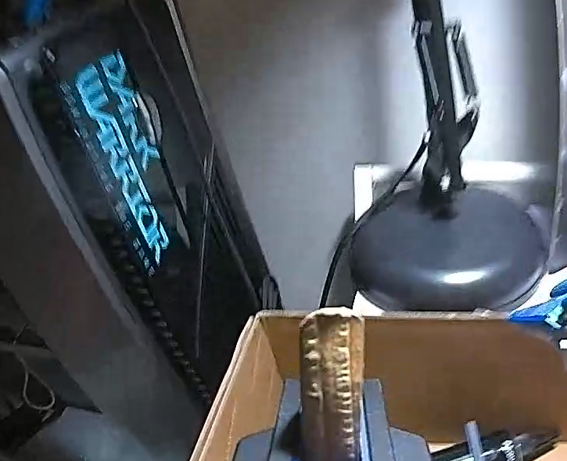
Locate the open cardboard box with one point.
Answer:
[227, 398]

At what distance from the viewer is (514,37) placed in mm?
336

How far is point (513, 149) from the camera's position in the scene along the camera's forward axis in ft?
1.262

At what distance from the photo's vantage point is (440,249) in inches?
12.41

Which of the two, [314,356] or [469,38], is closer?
[314,356]

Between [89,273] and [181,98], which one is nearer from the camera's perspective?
[89,273]

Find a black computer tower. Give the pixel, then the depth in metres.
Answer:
[40,218], 0.229 metres

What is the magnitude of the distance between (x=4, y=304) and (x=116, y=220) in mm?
544

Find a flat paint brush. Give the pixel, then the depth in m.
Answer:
[329,437], 0.085 m

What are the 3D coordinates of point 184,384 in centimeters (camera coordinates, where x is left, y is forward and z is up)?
(6.8, 31.0, -10.2)

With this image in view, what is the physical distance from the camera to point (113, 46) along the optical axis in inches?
10.09

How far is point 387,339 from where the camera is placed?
12.12 inches

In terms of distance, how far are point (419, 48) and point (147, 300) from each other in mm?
226

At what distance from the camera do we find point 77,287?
0.254 meters

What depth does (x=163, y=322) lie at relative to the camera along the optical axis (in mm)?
293

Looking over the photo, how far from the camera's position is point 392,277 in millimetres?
313

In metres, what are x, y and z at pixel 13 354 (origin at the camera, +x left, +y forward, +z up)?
(0.400, 0.614, -0.169)

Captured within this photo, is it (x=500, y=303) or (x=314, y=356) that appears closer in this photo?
(x=314, y=356)

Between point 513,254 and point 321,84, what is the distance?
8.41 inches

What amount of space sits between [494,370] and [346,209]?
220 mm
